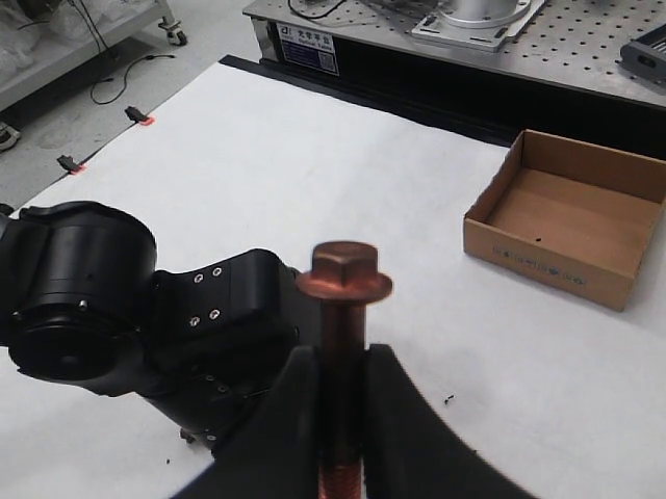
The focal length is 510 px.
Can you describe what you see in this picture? My gripper is holding a reddish-brown hex bolt upright over a white surface, with a black robot arm on the left, a brown cardboard box on the right and metal tables in the background.
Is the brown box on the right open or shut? Open
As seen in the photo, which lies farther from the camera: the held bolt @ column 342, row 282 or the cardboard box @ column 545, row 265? The cardboard box
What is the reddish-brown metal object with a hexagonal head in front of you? A flanged hex bolt
